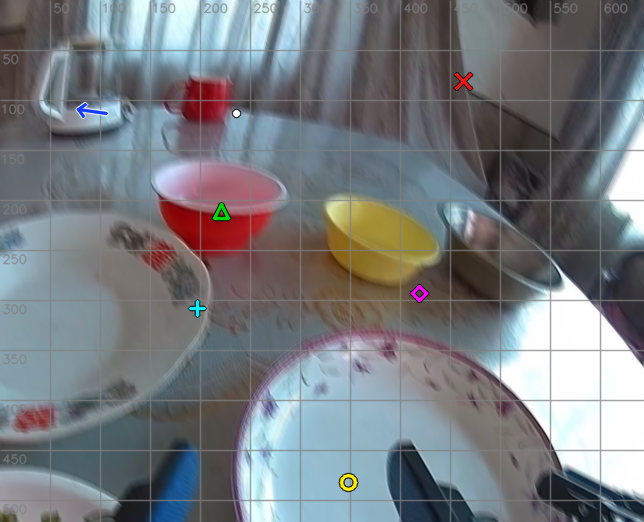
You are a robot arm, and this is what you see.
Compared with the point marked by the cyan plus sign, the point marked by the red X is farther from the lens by 1616 millimeters.
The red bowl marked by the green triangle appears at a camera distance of 275 millimeters.
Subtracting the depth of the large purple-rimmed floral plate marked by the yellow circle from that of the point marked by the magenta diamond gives 190 millimeters.
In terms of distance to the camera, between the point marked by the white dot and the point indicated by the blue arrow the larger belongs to the point marked by the white dot.
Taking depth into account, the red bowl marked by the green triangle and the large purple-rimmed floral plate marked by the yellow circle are 202 millimeters apart.
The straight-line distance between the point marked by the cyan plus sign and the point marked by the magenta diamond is 224 millimeters.
